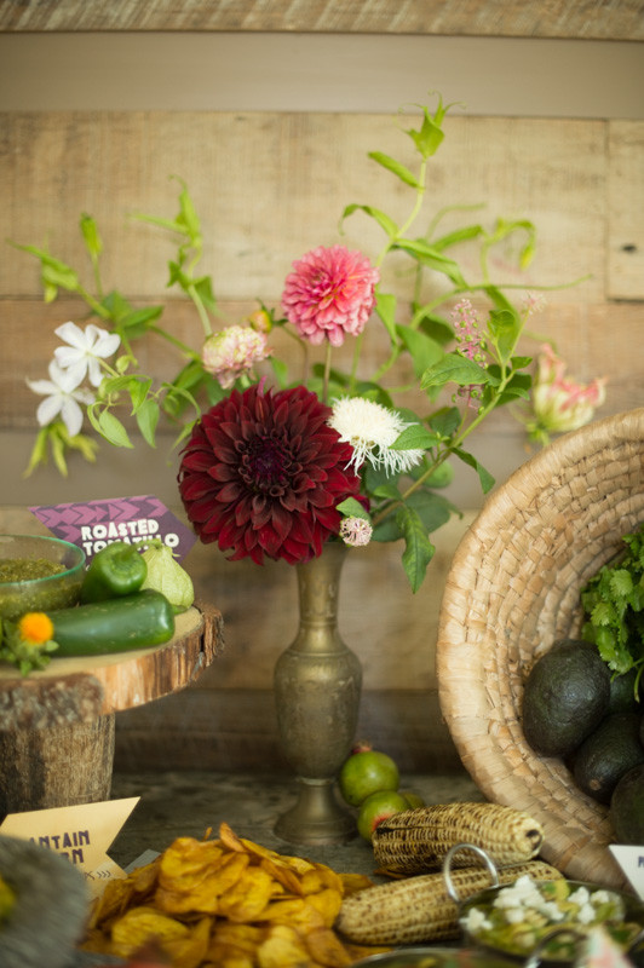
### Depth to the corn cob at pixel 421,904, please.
approx. 85.1 cm

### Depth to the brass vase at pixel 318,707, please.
approx. 101.9 cm

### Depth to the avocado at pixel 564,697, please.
approx. 96.2 cm

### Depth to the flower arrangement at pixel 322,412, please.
approx. 97.0 cm

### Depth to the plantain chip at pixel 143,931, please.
approx. 81.1 cm

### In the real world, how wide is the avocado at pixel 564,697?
approx. 6.0 cm

